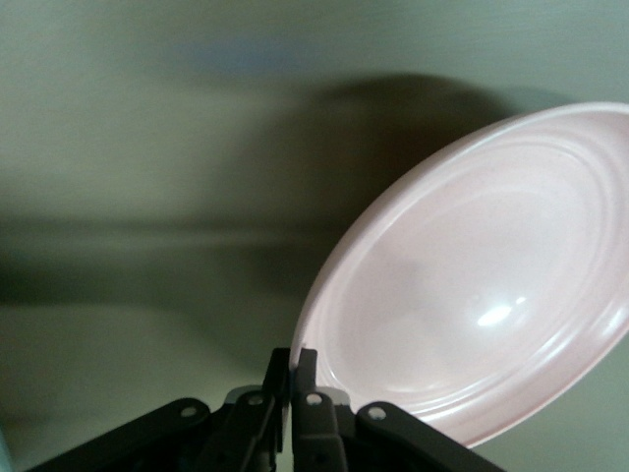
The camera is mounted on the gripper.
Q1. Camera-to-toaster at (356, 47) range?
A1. toaster not visible

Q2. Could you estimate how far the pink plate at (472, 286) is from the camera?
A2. ~17.8 centimetres

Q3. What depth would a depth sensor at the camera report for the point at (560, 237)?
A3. ~17.5 centimetres

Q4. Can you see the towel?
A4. no

